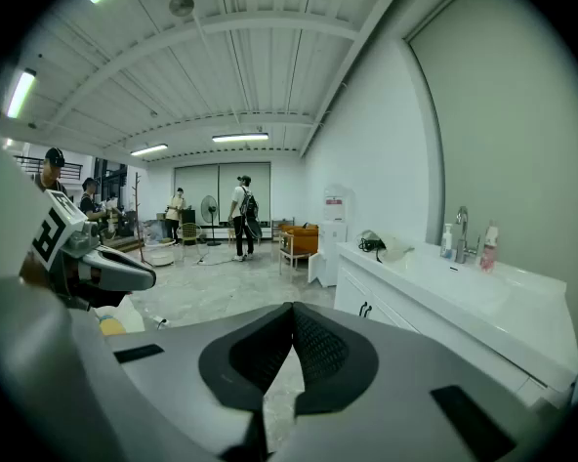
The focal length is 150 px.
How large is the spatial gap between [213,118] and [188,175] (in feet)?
8.462

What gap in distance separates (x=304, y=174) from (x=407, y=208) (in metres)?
3.908

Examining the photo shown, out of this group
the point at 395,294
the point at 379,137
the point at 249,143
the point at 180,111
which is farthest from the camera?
the point at 249,143

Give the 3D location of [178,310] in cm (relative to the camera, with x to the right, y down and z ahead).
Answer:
(-115.7, 82.7, 122.6)

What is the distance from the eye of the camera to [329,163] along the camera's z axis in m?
2.306

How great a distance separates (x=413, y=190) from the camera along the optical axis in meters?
0.773

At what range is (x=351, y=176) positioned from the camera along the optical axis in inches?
63.07

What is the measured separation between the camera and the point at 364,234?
834 mm

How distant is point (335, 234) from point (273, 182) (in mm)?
3205

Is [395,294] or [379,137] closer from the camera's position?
[395,294]

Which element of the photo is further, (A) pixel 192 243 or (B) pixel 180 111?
(A) pixel 192 243

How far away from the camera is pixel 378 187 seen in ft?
3.763

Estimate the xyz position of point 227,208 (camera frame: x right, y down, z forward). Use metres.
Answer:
(-1.910, -0.699, 4.397)

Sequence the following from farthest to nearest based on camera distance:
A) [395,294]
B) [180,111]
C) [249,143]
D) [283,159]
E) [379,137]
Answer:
[283,159]
[249,143]
[180,111]
[379,137]
[395,294]

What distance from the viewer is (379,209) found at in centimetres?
114.4

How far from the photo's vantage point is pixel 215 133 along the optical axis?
2.965 m

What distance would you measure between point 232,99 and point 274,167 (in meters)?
2.448

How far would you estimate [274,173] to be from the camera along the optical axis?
431.5 centimetres

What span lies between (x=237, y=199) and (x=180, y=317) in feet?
6.603

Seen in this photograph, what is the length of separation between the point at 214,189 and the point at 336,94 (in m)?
4.094

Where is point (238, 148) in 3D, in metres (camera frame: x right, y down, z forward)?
(-1.540, -2.496, 4.025)

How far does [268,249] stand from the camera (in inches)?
140.67
